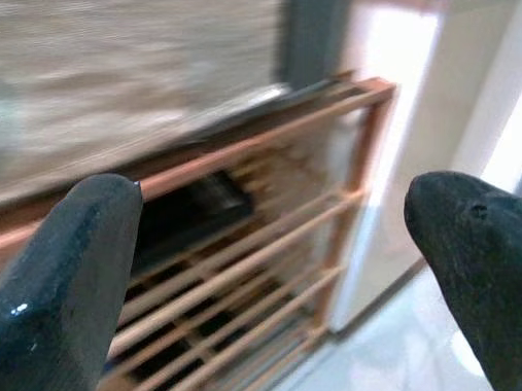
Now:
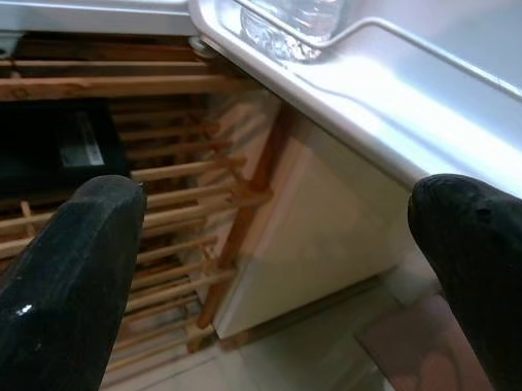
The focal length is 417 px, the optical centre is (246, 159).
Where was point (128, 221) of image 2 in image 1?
on the gripper
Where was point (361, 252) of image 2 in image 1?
hidden
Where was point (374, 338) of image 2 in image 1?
hidden
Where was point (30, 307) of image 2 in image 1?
on the gripper
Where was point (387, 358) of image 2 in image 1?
hidden
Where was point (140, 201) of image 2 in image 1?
on the gripper
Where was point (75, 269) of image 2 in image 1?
on the gripper
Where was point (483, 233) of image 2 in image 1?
on the gripper
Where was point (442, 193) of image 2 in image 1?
on the gripper
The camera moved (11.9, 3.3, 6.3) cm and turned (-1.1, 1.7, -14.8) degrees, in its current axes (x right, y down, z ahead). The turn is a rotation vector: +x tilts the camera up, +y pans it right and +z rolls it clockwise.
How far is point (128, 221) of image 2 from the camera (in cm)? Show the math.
Match in image 1: it moves with the camera, so can't triangulate
Estimated depth ≈ 8.5 cm
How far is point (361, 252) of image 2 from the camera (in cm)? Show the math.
Match in image 1: hidden, so can't triangulate
Estimated depth ≈ 94.3 cm
